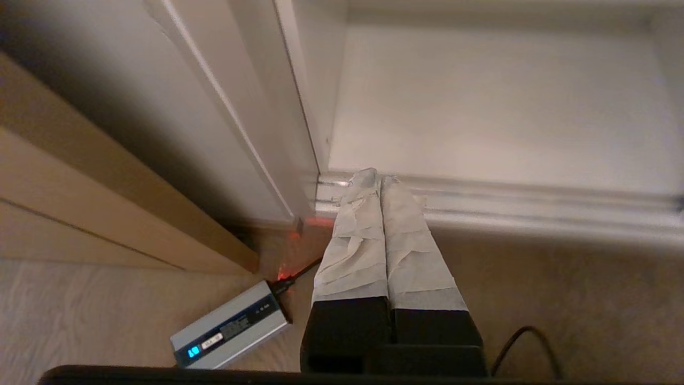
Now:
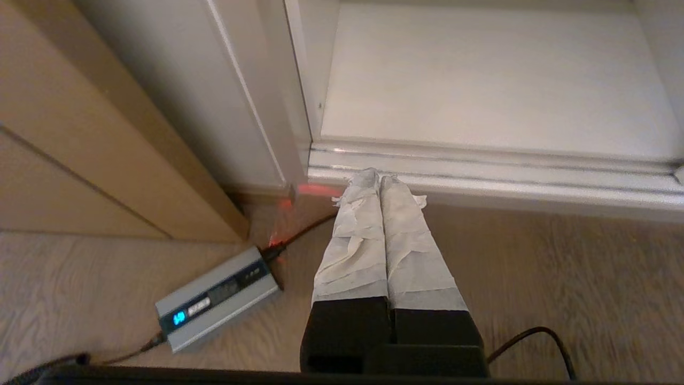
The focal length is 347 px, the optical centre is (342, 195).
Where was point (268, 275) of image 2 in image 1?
[278, 310]
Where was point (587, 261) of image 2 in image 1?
[590, 296]
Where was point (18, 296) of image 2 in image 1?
[41, 325]
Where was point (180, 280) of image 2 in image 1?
[193, 312]
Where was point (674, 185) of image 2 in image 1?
[679, 221]
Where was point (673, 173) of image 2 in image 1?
[679, 209]
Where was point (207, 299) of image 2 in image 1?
[219, 334]
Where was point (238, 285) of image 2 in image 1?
[249, 321]
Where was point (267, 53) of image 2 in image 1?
[277, 125]
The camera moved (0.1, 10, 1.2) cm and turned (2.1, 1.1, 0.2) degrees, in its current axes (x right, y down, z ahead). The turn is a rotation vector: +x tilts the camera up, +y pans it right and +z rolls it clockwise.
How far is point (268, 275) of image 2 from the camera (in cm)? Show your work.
Same point in image 1: (278, 310)
Lens distortion: small
Corrected for the turn = (278, 310) rotated by (-2.1, -1.1, -0.2) degrees = (271, 325)
Shift in y = 325 - 275 = 50 px
Pixels from centre = 325 - 195 = 130 px
Depth = (focal length * move down - pixels from centre * move ahead) / shift = (347 * 10 - 130 * 1.2) / 50 = (3470 - 156) / 50 = 3314 / 50 = 66.3 cm
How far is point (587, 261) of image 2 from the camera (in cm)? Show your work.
Same point in image 1: (590, 296)
Lens distortion: small
Corrected for the turn = (590, 296) rotated by (-2.1, -1.1, -0.2) degrees = (583, 308)
Shift in y = 308 - 261 = 47 px
Pixels from centre = 308 - 195 = 113 px
Depth = (focal length * move down - pixels from centre * move ahead) / shift = (347 * 10 - 113 * 1.2) / 47 = (3470 - 135.6) / 47 = 3334.4 / 47 = 70.9 cm
